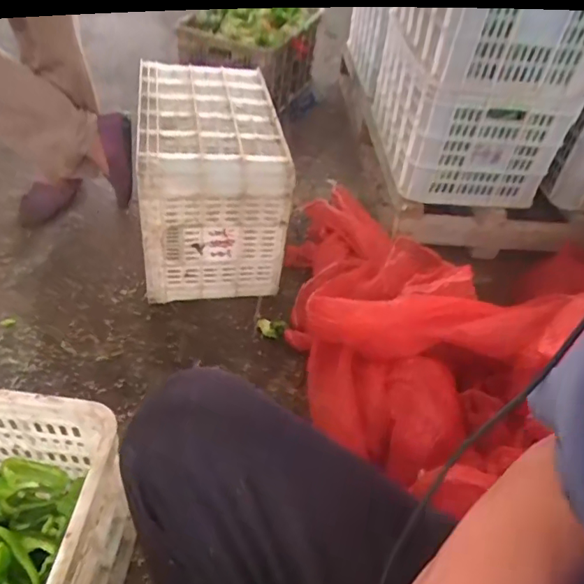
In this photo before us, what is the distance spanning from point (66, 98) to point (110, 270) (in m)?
0.397

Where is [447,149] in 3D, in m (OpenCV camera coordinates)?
(0.373, -0.343, 1.242)

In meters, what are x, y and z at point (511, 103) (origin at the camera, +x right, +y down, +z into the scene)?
(0.506, -0.434, 1.192)

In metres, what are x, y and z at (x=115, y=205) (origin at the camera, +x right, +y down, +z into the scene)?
(-0.450, -0.222, 1.321)

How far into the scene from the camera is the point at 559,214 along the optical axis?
1.360 meters

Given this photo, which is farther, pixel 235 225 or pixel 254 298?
pixel 254 298

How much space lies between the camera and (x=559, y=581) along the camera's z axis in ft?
1.022

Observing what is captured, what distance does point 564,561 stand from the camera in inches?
12.47

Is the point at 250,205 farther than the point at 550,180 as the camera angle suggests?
No

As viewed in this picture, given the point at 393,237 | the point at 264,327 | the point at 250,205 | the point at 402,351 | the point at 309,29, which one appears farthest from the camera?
the point at 309,29

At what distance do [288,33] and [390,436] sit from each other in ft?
4.401

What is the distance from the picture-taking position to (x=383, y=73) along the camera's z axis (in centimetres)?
137.5

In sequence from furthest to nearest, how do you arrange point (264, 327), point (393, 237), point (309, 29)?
point (309, 29), point (393, 237), point (264, 327)

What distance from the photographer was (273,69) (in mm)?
1796

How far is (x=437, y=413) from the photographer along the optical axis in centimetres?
79.1

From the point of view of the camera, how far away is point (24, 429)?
2.158 ft

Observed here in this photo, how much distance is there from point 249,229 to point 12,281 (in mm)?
547

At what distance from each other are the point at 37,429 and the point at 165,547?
1.062ft

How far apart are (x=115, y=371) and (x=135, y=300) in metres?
0.186

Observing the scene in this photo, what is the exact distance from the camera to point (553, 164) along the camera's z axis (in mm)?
1327

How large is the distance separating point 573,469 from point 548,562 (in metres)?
0.060

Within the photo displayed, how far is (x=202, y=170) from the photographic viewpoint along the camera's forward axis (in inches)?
35.42
